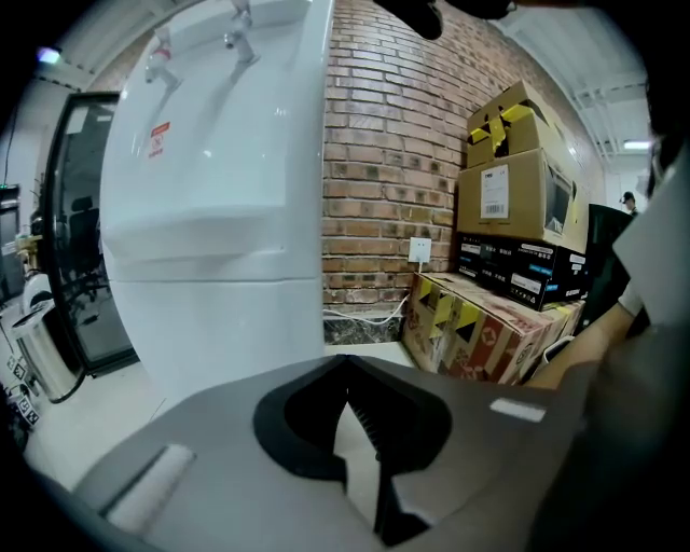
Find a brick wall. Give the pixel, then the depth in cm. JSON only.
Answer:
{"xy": [377, 163], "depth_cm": 46.0}

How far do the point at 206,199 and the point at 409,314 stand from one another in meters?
0.621

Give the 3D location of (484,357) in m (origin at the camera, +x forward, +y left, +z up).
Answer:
(0.238, -0.278, -0.163)

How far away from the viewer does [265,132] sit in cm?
11.0

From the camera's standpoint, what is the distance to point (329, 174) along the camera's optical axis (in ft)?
1.507

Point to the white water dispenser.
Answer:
(217, 217)

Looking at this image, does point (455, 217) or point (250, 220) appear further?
point (455, 217)

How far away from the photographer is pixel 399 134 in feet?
1.417

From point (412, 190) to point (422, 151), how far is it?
0.154 meters

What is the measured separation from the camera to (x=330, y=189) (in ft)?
1.553

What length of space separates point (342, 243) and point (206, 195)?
424 millimetres

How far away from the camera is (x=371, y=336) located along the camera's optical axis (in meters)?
0.606

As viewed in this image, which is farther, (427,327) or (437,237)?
(437,237)

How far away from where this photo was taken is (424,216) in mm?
517

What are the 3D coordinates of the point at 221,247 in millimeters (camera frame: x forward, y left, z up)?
(103, 90, 20)

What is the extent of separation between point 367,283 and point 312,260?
0.457m

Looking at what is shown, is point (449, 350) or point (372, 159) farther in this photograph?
point (372, 159)

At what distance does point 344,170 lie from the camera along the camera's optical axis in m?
0.460

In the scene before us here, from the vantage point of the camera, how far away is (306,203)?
0.113 metres
